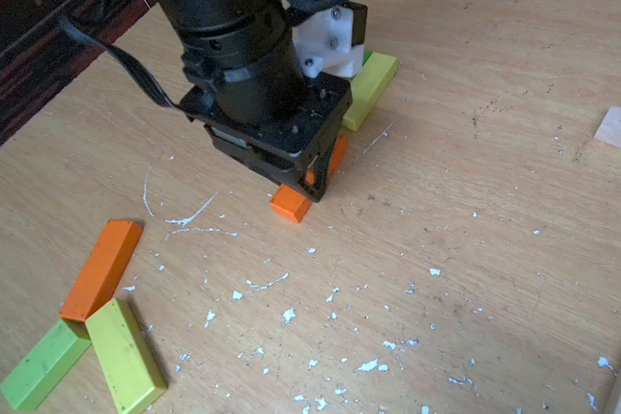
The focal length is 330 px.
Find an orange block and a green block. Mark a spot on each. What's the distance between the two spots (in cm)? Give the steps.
Orange block: at (97, 280), depth ≈ 28.6 cm
Green block: at (58, 351), depth ≈ 26.4 cm
Gap across the image ≈ 5.2 cm
Depth gap = 28.6 - 26.4 = 2.2 cm
Total distance = √(gap across the image² + depth gap²) = √(5.2² + 2.2²) = 5.6 cm
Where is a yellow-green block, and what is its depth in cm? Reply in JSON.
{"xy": [130, 369], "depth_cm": 24.6}
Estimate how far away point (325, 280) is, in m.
0.27
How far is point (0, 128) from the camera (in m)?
0.46
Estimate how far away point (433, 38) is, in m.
0.37
